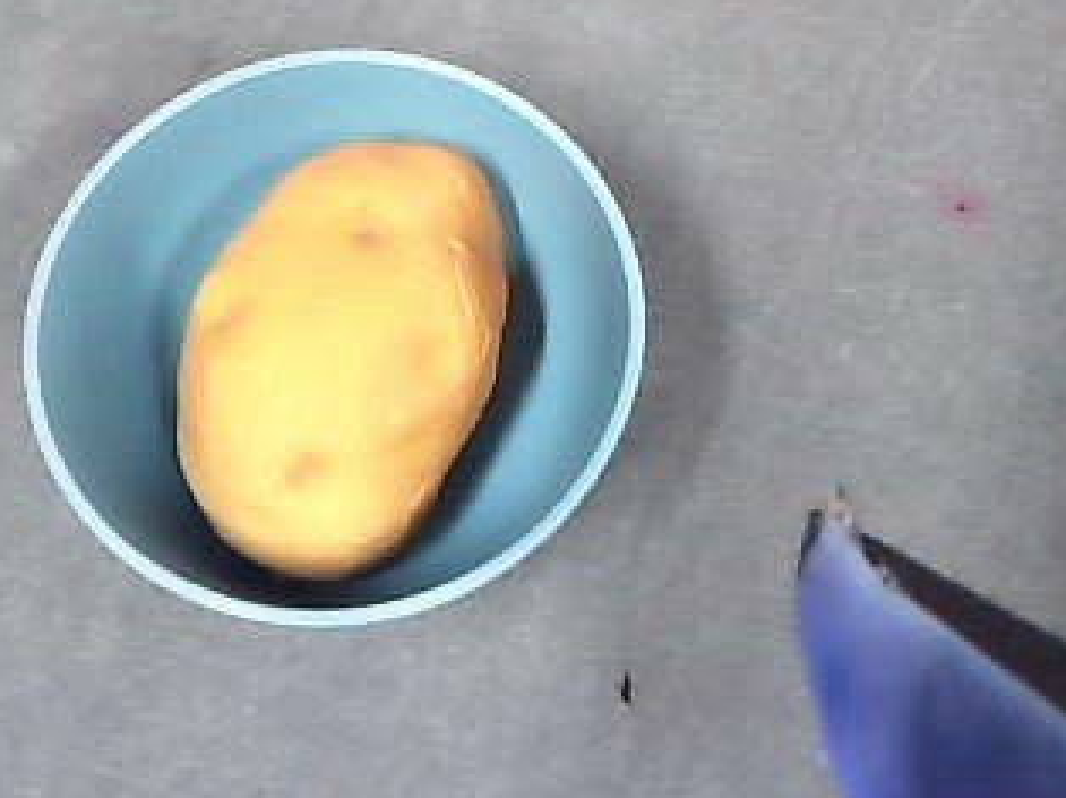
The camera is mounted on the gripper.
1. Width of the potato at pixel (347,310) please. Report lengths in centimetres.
~6.2 cm
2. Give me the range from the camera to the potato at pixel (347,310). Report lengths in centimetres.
~29.4 cm
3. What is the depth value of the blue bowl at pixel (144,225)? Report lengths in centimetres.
~32.9 cm
